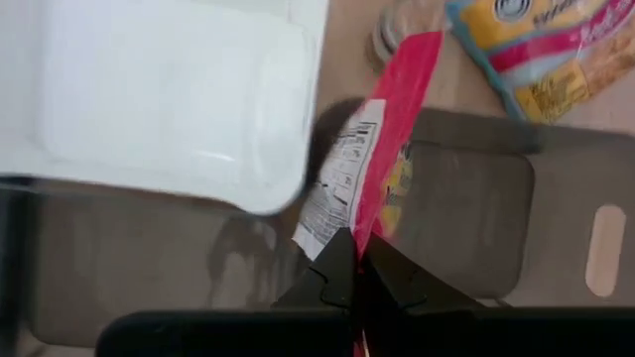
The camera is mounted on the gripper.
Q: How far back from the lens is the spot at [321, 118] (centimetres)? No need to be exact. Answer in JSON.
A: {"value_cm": 24}
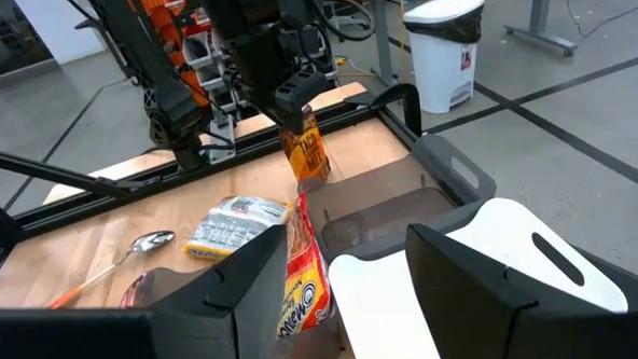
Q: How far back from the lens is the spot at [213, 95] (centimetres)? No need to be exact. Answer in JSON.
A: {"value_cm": 221}
